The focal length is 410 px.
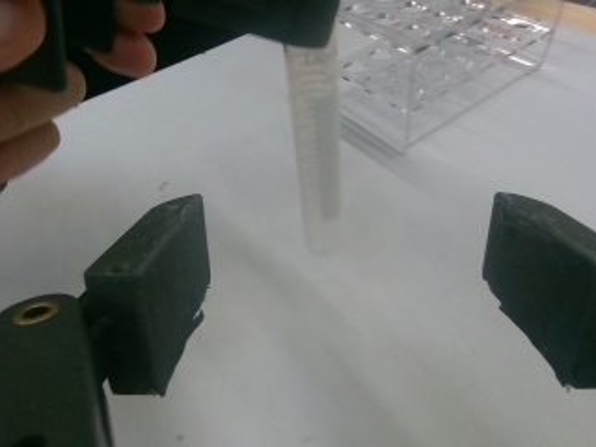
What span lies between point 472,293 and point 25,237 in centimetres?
25.9

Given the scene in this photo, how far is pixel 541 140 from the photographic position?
253 millimetres

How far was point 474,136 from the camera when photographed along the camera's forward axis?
0.867 ft

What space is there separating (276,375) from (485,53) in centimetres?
25.8

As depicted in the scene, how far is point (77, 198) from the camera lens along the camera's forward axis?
10.73 inches

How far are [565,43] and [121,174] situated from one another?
368 millimetres

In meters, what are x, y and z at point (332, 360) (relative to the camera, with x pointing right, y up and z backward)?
(0.015, -0.060, -0.178)

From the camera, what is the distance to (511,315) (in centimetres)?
9.1

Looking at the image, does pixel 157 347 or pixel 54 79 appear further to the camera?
pixel 54 79

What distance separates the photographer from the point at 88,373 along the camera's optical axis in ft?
0.18

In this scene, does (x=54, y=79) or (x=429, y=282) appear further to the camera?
(x=429, y=282)

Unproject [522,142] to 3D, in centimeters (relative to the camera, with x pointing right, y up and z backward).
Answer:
(14.6, 5.3, -25.5)

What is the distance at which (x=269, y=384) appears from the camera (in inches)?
6.87

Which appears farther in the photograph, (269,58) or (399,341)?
(269,58)

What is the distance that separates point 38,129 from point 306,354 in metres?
0.14

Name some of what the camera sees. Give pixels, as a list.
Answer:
- tube (315, 140)

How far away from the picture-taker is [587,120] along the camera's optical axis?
261 millimetres

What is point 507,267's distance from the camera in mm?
91
